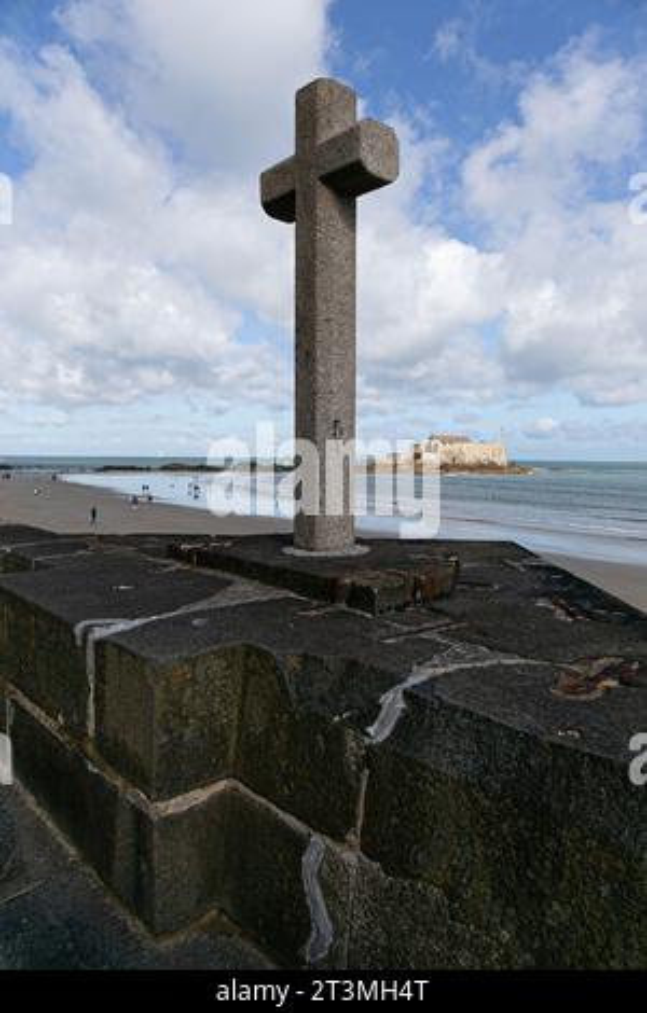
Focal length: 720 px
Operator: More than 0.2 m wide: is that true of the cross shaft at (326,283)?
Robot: Yes
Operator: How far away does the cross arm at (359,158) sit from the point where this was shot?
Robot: 2.97 m
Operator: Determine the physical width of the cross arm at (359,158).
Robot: 0.27 m
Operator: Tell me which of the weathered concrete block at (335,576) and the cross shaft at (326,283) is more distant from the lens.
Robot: The cross shaft
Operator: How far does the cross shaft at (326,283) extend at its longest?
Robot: 2.07 m
